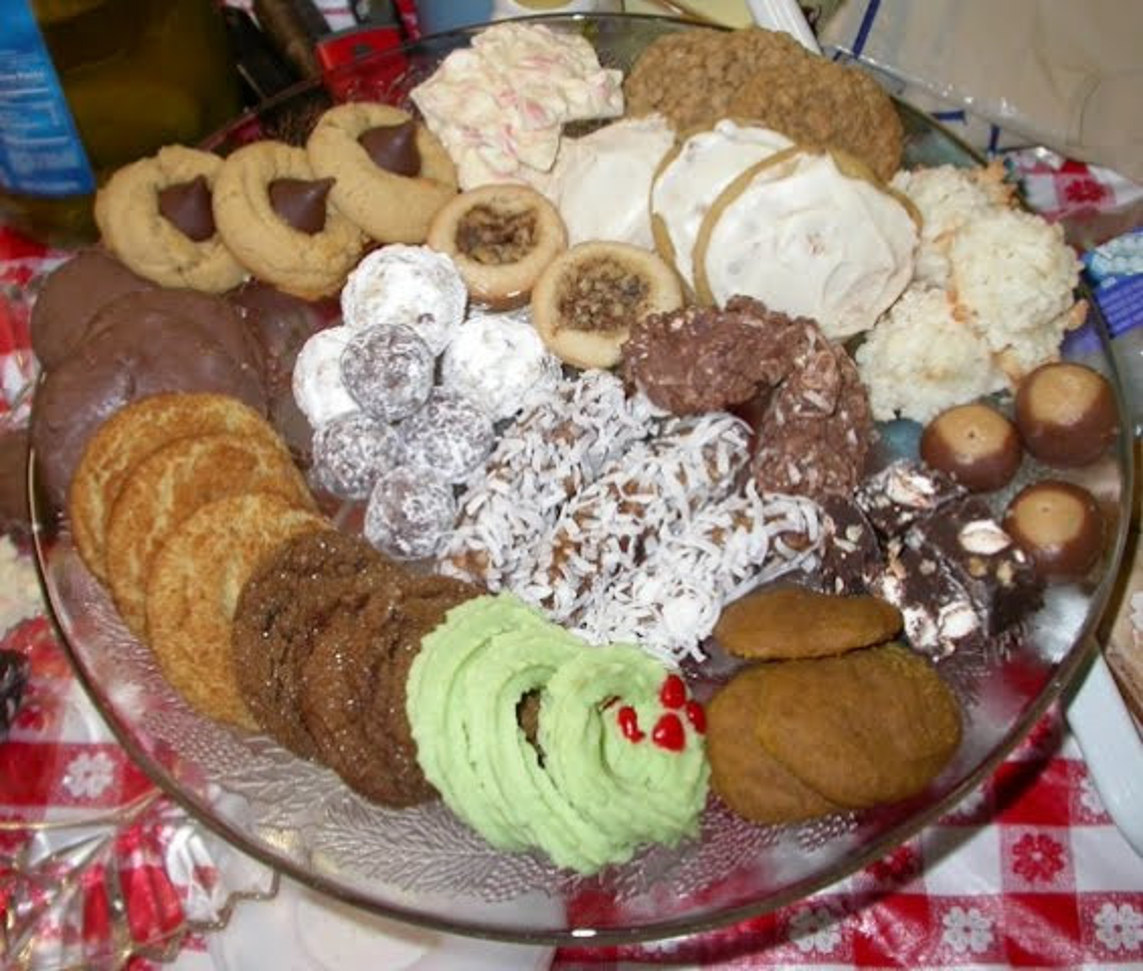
Along the camera's viewing axis, the oatmeal cookie at pixel (x=705, y=71) is six hundred fifty-four millimetres out.
The picture puts the spot at pixel (x=767, y=624) at a depth of five hundred forty-one millimetres.
Of the two, the spot at pixel (x=1006, y=571) and the spot at pixel (x=1139, y=73), the one nearest the camera is the spot at pixel (x=1006, y=571).
The depth of the glass serving platter is five hundred forty-three millimetres.
Relative to the camera, the spot at pixel (x=533, y=551) sits at a depth of five hundred ninety-four millimetres.
The straight-line distance between the glass serving platter at pixel (x=435, y=840) and the oatmeal cookie at pixel (x=705, y=71) is two hundred eighty-six millimetres.
The spot at pixel (x=767, y=624) and the spot at pixel (x=1006, y=571) sit about eighty-one millimetres from each other.
